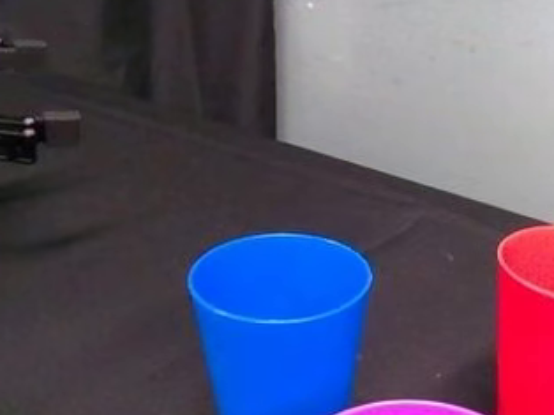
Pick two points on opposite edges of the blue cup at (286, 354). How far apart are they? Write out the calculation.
True span ~ 5.5 cm
Edges: (208, 373), (361, 338)
Span in the image = sqrt((361 - 208)**2 + (373 - 338)**2) = 157 px
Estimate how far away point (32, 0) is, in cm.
81.0
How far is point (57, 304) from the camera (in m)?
0.375
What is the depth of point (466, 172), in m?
0.849
